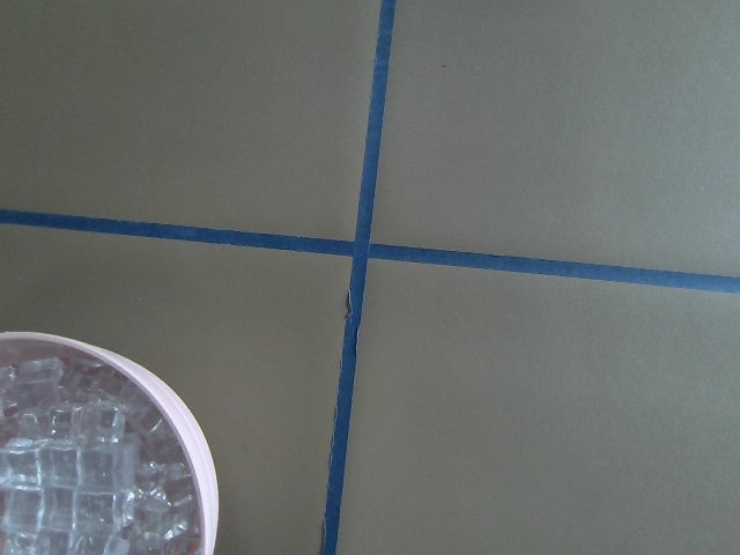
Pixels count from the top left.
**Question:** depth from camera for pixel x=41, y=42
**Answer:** The depth is 39.0cm.

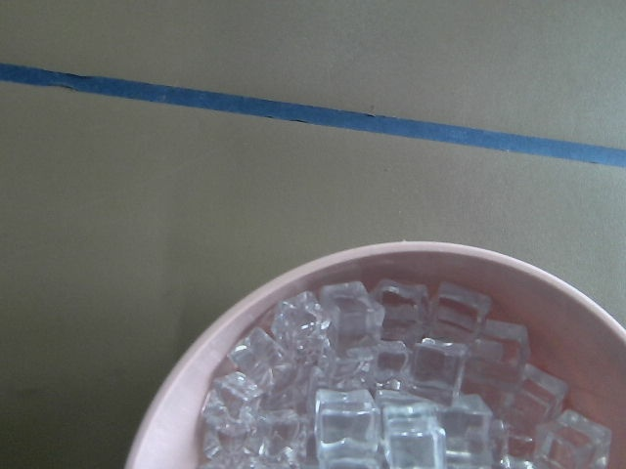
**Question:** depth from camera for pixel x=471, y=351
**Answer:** The depth is 20.3cm.

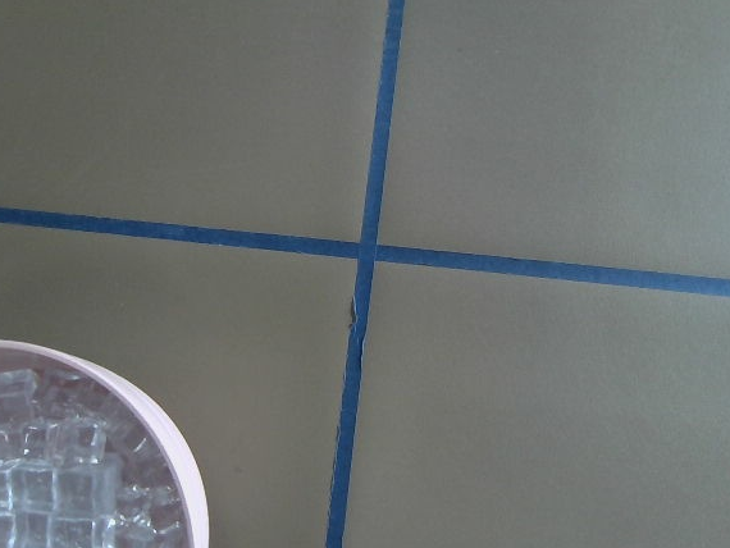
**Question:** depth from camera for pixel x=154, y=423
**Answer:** The depth is 27.6cm.

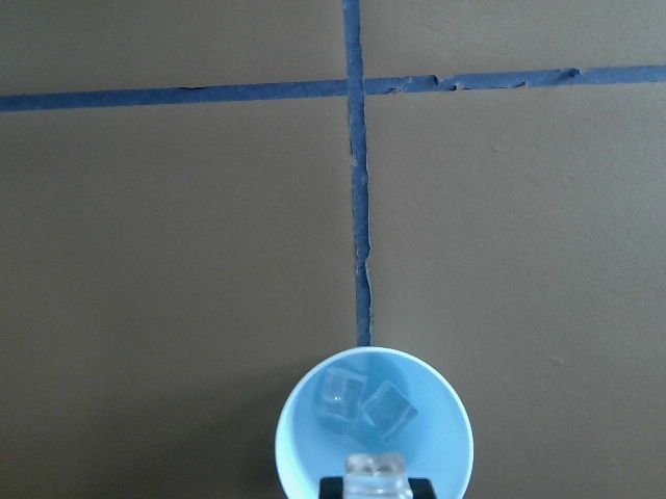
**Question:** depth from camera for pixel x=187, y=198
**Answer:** The depth is 28.0cm.

